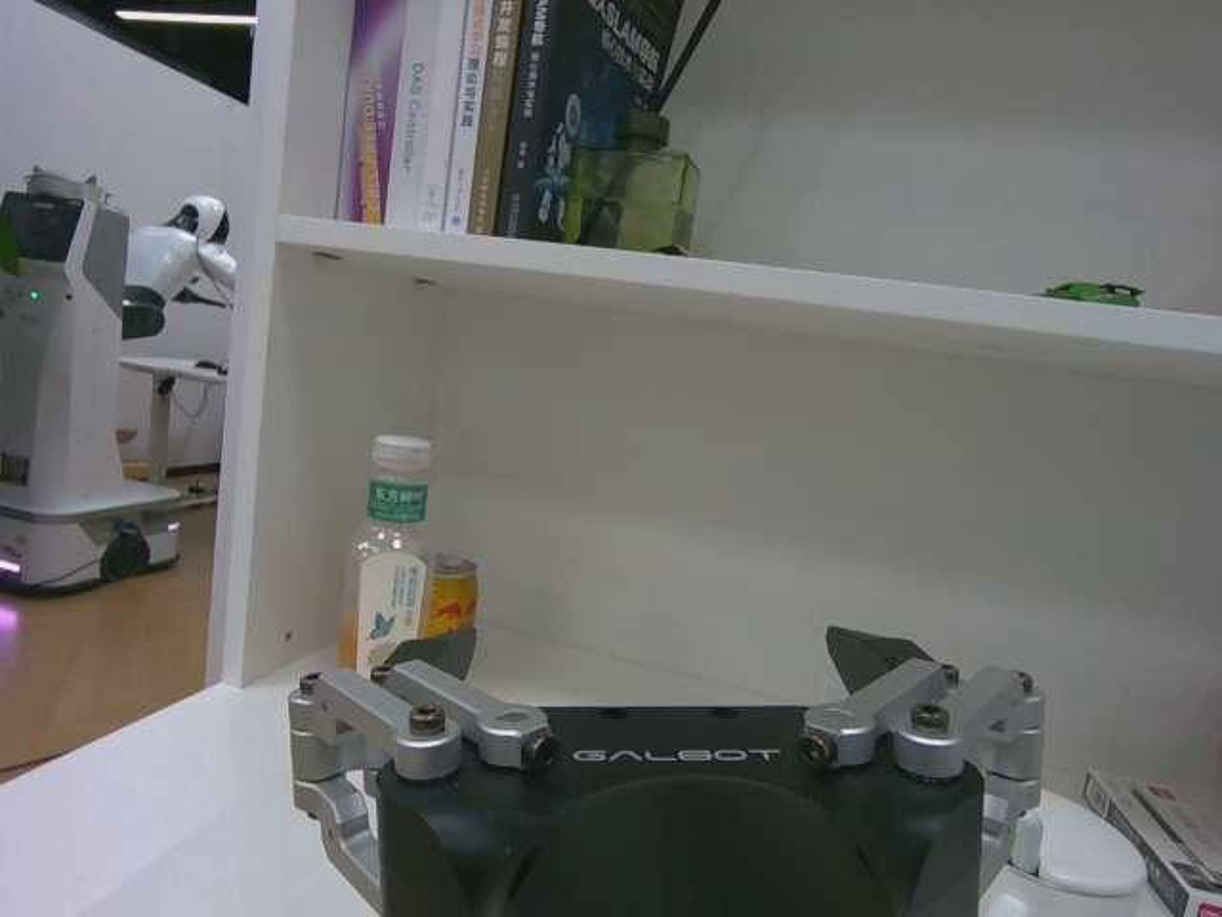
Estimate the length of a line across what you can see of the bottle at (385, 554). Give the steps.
Physical size: about 5.4 cm
Edge pixels: (350, 551), (428, 559)
Size in the image = sqrt((428 - 350)^2 + (559 - 551)^2) = 78 px
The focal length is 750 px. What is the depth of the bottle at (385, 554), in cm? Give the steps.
Distance = focal length * physical size / size in the image = 750 * 5.4 / 78 = 51.9 cm
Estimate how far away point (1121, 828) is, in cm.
51.6
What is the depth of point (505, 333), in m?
0.725
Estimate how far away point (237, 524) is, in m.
0.540
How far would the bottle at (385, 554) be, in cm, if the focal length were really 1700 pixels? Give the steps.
Distance = focal length * physical size / size in the image = 1700 * 5.4 / 78 = 117.7 cm
